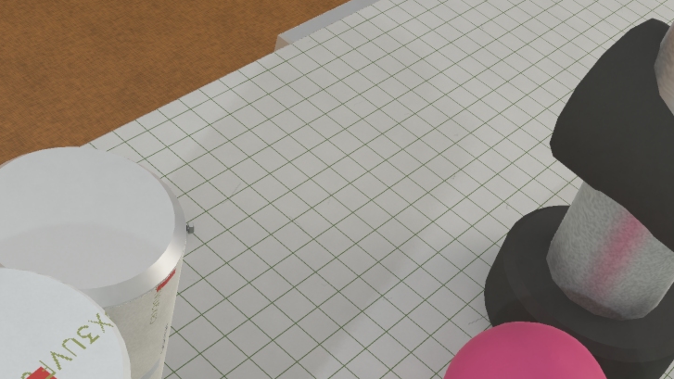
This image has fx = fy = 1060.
(1) Which is nearer to us in this shot, the surface at column 519, row 320 or the surface at column 168, row 262?
Solution: the surface at column 168, row 262
(2) Which is nearer to us in this shot, the surface at column 591, row 291 or the surface at column 169, row 234?
Solution: the surface at column 169, row 234
(3) Which is nearer to us in this shot, the surface at column 616, row 213 or the surface at column 151, row 160?
Solution: the surface at column 616, row 213
(4) Let me check the distance from the surface at column 151, row 160 to the surface at column 616, row 213. Use millimeters. Roughly is fine.
Solution: 222 mm
(5) what depth is the surface at column 470, row 328 at
Use millimeters. Roughly is fine.
Solution: 481 mm
(6) What's the length of the vector from the surface at column 168, row 262 to the surface at column 519, row 320, in millimeters? Roughly is fine.
Solution: 199 mm
